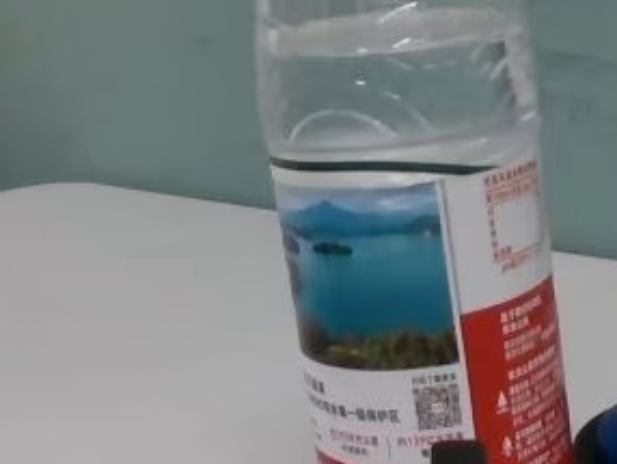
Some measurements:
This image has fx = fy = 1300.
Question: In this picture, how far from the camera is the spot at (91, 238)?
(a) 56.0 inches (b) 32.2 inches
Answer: (b)

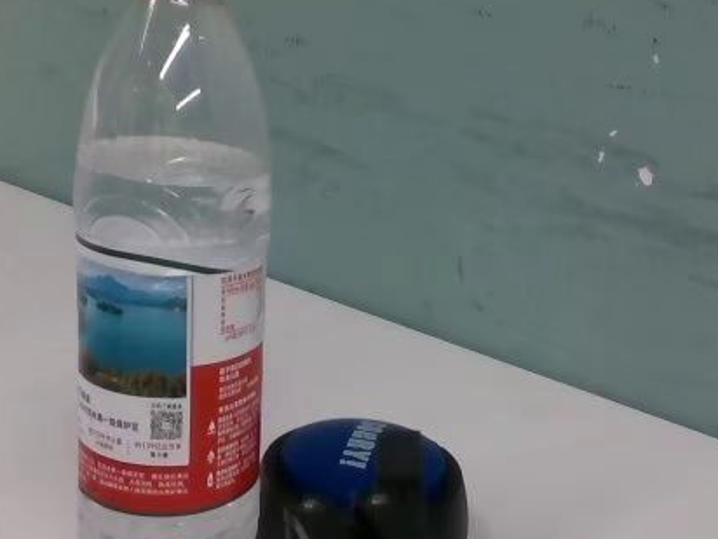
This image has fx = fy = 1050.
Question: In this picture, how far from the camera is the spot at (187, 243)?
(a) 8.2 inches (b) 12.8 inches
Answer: (b)

